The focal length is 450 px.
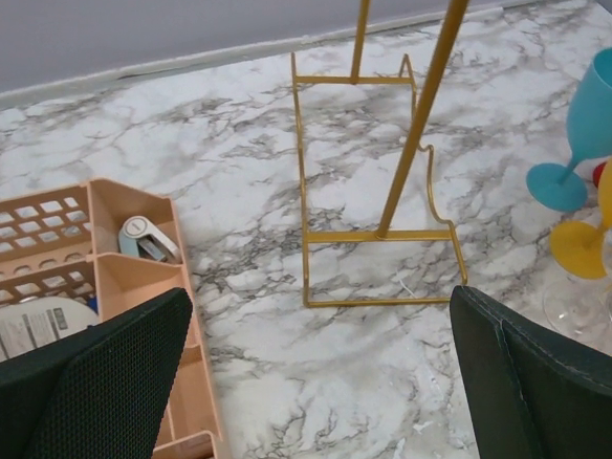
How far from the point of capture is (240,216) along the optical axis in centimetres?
50.8

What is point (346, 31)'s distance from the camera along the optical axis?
2.316 ft

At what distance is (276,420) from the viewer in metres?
0.390

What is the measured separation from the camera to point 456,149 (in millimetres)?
565

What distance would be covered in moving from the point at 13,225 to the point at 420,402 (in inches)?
15.87

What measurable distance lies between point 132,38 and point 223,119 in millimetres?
171

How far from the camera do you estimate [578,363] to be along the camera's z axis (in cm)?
7.8

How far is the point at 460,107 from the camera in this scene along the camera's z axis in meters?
0.608

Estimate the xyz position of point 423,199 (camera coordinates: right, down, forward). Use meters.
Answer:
(0.138, -0.035, 0.521)

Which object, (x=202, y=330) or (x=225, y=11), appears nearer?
(x=202, y=330)

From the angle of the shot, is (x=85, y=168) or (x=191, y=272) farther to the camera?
(x=85, y=168)

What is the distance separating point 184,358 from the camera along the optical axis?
393 mm

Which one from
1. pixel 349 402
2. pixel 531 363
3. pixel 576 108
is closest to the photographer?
pixel 531 363

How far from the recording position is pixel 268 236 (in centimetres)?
49.4

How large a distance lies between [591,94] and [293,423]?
15.93 inches

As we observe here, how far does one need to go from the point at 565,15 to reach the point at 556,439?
0.869 meters

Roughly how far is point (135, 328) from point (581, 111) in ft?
1.516

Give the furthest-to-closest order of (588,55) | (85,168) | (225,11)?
(588,55), (225,11), (85,168)

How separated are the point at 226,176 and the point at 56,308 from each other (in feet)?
0.765

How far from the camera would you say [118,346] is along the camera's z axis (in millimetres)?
103

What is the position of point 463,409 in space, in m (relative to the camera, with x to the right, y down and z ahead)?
(0.142, 0.161, 0.392)

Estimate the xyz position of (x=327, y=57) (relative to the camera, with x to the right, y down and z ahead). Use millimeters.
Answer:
(33, -251, 665)

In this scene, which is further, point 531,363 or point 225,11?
point 225,11
